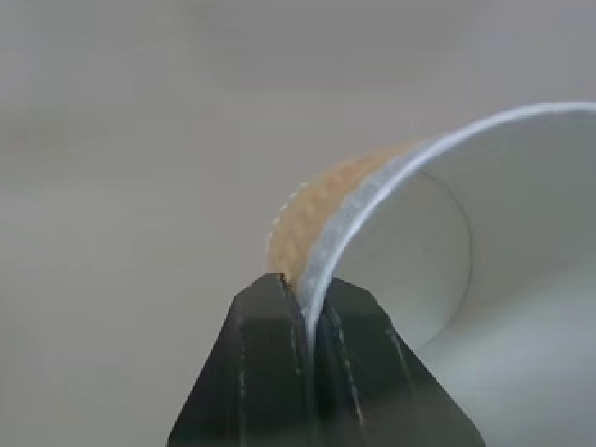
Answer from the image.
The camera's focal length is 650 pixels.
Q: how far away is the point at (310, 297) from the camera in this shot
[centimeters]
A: It's roughly 8.0cm from the lens.
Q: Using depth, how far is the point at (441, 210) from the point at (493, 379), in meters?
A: Around 0.042m, point to point.
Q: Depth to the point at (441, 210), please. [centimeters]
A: 16.2cm, roughly.
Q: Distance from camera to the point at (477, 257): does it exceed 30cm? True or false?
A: False
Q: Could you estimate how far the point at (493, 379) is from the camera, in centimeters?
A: 14.1cm from the camera.
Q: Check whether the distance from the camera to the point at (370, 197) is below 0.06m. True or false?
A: False
